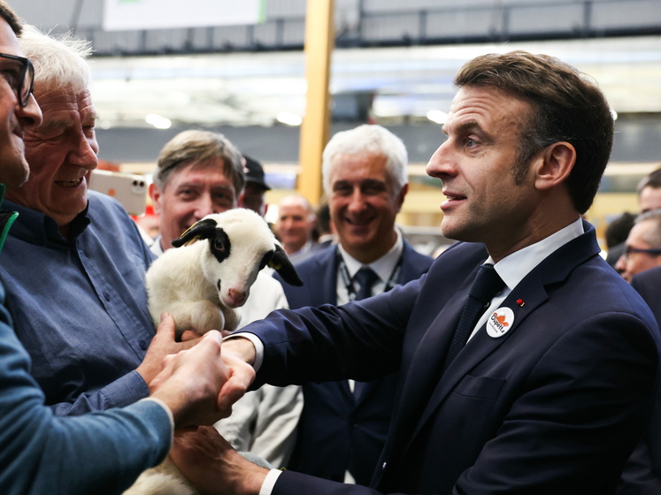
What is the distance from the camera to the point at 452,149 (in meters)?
2.04

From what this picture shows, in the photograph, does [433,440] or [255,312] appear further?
[255,312]

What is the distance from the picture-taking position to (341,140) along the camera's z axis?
3.46 m

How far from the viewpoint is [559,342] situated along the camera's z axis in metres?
1.68

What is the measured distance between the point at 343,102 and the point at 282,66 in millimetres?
727

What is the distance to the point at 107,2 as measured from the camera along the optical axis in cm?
513

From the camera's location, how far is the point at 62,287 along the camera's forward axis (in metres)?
1.77

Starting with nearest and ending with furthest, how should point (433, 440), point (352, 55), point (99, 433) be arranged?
point (99, 433) → point (433, 440) → point (352, 55)

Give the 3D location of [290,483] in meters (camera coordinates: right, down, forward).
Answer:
(-0.11, 0.63, 1.75)

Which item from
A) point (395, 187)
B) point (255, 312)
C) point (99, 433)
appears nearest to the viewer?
point (99, 433)

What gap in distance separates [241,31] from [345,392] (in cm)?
442

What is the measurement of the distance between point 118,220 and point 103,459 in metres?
1.35

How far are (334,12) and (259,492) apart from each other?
16.9ft

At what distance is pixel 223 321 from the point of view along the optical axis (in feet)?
7.08

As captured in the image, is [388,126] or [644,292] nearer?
[644,292]

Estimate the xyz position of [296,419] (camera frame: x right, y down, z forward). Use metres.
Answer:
(-0.14, 0.72, 2.75)

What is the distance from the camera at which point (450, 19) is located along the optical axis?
654 centimetres

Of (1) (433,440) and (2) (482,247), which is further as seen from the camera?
(2) (482,247)

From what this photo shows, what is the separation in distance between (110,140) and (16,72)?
588cm

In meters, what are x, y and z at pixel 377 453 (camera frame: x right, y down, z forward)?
(0.19, 0.85, 2.75)

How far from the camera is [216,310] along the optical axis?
2.11 meters

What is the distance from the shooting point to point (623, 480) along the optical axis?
9.10 ft

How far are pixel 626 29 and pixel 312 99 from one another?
307 cm
